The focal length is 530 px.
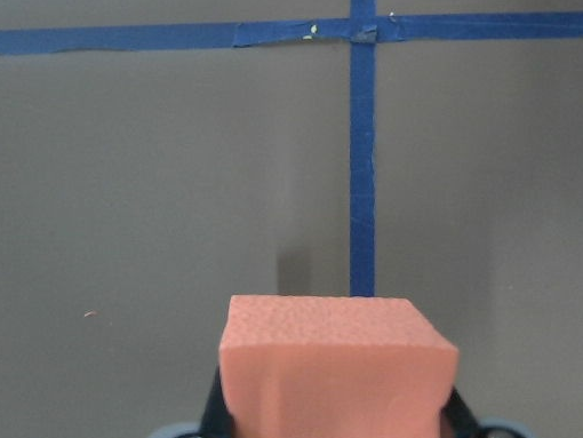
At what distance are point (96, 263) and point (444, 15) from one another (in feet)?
0.557

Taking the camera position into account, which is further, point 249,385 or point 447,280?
point 447,280

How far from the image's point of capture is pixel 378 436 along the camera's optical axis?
0.399 ft

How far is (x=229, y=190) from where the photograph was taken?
21.2cm

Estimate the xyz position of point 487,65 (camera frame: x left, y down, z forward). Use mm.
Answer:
(-76, -59, 204)

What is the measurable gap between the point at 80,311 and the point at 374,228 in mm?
125

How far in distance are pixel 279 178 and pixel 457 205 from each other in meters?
0.071

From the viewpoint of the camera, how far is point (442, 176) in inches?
8.22

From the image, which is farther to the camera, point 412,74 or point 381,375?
point 412,74

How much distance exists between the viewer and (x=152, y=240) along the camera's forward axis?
8.48 inches

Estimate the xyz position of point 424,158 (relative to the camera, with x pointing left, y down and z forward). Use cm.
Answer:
(-5.2, -2.4, 20.8)

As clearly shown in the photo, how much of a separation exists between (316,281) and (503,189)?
0.270 feet

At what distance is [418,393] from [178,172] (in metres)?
0.130

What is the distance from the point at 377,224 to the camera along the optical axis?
0.212 meters

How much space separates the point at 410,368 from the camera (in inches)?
4.84

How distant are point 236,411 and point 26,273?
5.43 inches

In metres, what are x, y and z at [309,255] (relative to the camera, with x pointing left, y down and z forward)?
(-0.007, 0.015, 0.214)

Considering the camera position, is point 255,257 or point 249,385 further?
point 255,257

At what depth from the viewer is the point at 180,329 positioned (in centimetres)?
21.9

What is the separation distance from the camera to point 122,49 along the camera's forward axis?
0.208m

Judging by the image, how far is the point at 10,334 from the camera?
222mm
